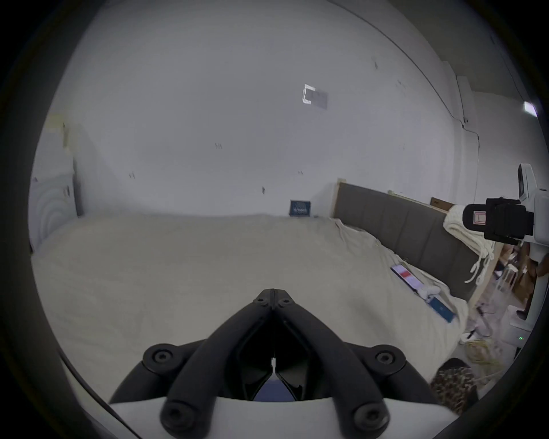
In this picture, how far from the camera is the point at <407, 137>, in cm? about 137.4 centimeters
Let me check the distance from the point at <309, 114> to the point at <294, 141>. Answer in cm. about 25.9 centimeters
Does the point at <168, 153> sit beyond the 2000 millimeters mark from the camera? no
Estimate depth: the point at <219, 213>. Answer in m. about 1.101 meters
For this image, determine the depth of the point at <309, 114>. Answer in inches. about 41.3 inches
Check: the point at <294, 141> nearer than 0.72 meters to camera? no
